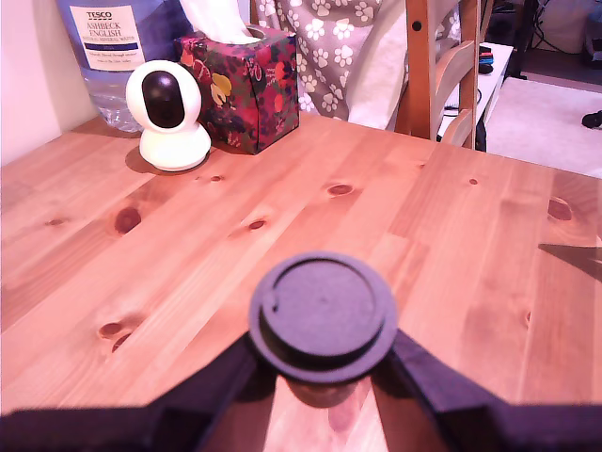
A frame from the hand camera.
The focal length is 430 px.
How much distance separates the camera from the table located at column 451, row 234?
0.421 meters
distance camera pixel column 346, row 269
0.099 meters
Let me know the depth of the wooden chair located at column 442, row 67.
0.654 meters
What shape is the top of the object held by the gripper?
Round, like a disc
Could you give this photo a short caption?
A gripper holds a round, dark object over a wooden table, with a tissue box and a large water bottle in the background.
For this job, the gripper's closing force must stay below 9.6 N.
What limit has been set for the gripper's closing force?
The gripper's closing force must stay below 9.6 N.
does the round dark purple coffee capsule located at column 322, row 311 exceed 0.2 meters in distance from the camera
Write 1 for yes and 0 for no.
0
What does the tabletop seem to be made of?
Knotty wood
